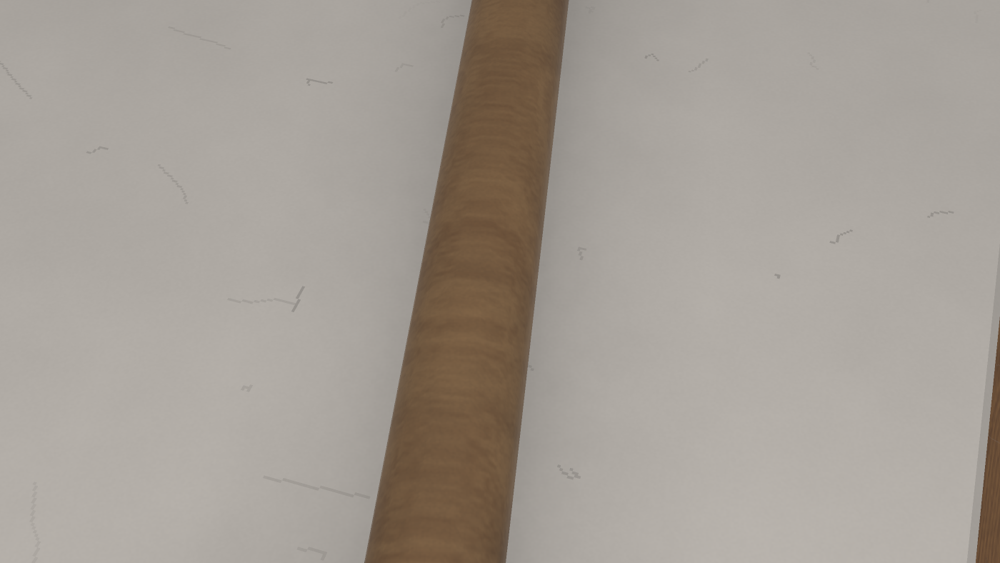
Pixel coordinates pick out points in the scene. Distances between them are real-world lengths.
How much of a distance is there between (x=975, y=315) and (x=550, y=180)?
10.1 centimetres

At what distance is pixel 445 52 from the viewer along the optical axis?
0.360 meters

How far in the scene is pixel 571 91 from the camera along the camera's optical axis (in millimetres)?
349

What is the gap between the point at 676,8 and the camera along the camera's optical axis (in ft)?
1.224

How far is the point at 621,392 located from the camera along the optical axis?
28.4 cm

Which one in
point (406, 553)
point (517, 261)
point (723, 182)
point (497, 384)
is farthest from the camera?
point (723, 182)

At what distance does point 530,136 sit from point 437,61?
6.3 centimetres

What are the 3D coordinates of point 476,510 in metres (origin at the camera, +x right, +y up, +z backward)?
(-0.004, -0.040, -0.237)

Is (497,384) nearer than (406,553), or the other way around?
(406,553)

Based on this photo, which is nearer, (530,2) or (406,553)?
(406,553)

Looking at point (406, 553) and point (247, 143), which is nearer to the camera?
point (406, 553)

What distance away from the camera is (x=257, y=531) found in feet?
0.858

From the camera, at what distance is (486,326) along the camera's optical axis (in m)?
0.264

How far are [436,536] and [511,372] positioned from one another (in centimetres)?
4.2

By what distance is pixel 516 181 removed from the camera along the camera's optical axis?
292 mm

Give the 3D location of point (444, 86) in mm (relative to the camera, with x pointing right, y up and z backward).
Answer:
(-14, 50, -350)

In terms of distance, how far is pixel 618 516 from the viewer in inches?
10.41

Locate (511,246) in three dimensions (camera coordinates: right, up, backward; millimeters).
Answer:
(2, 7, -280)

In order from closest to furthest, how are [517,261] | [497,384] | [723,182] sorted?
[497,384], [517,261], [723,182]

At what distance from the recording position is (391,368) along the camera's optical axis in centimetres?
28.8

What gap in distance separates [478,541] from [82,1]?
215 mm

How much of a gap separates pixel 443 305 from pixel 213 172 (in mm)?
89

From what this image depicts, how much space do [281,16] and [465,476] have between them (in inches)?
6.90
